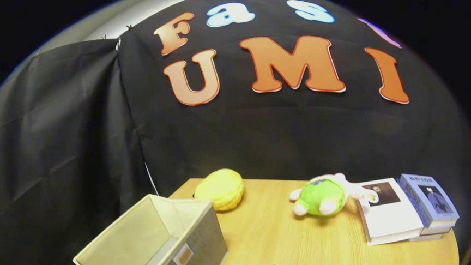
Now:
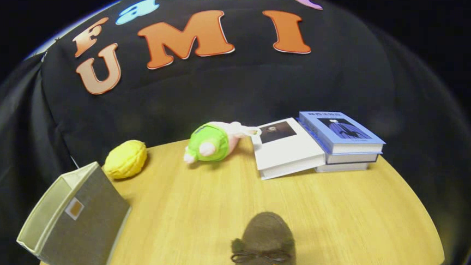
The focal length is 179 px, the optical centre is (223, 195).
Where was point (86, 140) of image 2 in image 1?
[166, 150]
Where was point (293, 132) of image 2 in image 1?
[397, 197]
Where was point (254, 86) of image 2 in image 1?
[359, 135]
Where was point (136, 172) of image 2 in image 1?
[231, 207]
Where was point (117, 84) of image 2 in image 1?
[213, 99]
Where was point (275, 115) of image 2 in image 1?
[370, 171]
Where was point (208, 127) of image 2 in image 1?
[328, 181]
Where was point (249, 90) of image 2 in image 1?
[354, 138]
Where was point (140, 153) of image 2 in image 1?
[241, 189]
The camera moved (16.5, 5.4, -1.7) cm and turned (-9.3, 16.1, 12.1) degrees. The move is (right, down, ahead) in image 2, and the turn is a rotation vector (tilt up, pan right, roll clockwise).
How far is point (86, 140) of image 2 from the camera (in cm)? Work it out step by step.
Same point in image 1: (166, 150)
Lens distortion: too large to triangulate
Depth ~ 77.1 cm
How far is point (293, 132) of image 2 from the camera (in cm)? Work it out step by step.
Same point in image 1: (397, 197)
Lens distortion: too large to triangulate
Depth ~ 45.3 cm
